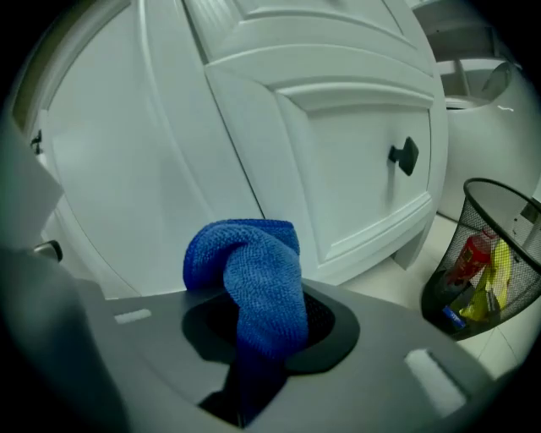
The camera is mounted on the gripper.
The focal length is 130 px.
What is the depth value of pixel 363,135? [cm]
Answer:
The camera is 7.9 centimeters from pixel 363,135.
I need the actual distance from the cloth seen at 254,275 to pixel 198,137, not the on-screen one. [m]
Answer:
It's about 0.088 meters.
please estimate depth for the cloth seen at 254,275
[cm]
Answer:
Depth: 5.8 centimeters.
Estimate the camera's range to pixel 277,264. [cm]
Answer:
Looks like 6.2 centimeters.
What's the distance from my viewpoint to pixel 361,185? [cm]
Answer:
Estimated at 9.9 centimeters.
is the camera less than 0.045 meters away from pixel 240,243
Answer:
No
